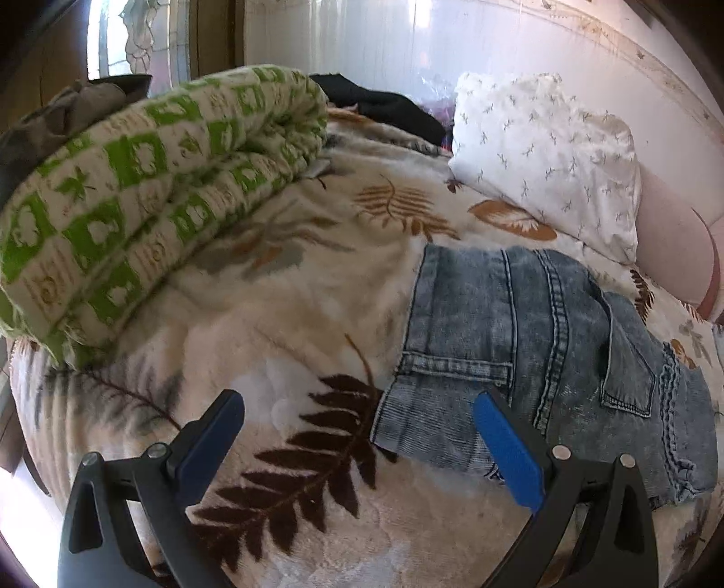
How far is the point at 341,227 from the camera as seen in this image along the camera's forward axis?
26.8 centimetres

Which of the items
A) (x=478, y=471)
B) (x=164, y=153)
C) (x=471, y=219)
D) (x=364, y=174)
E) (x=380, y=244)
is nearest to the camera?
(x=478, y=471)

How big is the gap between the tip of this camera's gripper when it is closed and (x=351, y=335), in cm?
5.6

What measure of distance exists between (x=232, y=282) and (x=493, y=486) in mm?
227

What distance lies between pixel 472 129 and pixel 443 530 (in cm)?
49.9

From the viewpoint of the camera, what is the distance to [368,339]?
0.604 feet

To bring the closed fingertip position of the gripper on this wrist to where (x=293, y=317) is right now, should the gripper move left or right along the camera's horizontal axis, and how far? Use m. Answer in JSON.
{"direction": "left", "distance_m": 0.038}

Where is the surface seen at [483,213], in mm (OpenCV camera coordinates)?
(170, -132, 333)

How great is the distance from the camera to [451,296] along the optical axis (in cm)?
16.7

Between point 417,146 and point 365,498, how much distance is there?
0.507 meters

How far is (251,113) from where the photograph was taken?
205 mm

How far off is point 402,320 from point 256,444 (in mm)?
127

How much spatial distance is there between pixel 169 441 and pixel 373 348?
14.0cm

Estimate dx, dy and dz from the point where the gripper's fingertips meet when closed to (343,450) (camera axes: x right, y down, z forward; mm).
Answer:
(-7, 38, 2)

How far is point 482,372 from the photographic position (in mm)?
132

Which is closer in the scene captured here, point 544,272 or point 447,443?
point 447,443

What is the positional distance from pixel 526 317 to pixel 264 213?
10.39 inches

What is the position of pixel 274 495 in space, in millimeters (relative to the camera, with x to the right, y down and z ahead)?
(-41, 90, 111)

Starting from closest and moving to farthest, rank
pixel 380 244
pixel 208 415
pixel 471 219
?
pixel 208 415
pixel 380 244
pixel 471 219

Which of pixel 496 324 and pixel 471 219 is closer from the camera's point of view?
pixel 496 324

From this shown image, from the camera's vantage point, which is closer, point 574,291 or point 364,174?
point 574,291

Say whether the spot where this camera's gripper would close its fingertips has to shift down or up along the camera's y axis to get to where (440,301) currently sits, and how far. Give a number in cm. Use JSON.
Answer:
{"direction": "up", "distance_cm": 4.1}

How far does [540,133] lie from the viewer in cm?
29.5

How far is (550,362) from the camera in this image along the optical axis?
0.414 ft

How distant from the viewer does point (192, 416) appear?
0.126 m

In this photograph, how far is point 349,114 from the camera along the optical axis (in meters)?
0.427

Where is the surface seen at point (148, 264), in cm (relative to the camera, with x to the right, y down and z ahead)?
(-15.7, -3.5, 16.5)
